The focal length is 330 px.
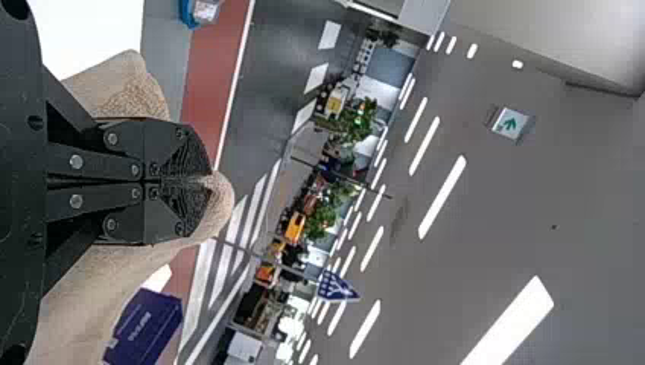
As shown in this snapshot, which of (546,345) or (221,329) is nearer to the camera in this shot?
(546,345)

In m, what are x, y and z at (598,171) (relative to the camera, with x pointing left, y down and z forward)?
(-1.647, -0.060, 1.946)

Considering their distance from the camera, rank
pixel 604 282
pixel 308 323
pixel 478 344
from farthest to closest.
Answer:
pixel 308 323 > pixel 478 344 > pixel 604 282

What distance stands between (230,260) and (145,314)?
370.8 centimetres

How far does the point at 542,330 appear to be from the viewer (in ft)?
6.218

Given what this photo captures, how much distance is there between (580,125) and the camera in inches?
88.97

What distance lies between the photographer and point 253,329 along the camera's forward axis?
28.892ft

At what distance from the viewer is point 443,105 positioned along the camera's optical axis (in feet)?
21.111

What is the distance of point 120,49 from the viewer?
61.9 cm

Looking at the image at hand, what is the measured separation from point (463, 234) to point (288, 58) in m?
3.345

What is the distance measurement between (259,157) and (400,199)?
313.4 centimetres

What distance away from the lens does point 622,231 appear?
64.76 inches

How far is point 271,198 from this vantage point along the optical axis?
7.412 m

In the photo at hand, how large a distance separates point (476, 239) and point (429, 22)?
2233 millimetres

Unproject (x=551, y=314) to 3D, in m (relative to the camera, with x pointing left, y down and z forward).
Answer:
(-1.316, 0.766, 1.876)

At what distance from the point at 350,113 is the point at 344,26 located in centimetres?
241.4

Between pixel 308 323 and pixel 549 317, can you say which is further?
pixel 308 323

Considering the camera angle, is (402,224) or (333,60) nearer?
(402,224)

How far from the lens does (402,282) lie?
4771mm

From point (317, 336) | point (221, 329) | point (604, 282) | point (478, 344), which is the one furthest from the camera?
point (317, 336)

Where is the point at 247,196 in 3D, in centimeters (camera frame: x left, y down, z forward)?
(123.7, 26.0, 540.5)

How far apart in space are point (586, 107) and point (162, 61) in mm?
2860

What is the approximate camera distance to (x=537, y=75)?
313.4 centimetres
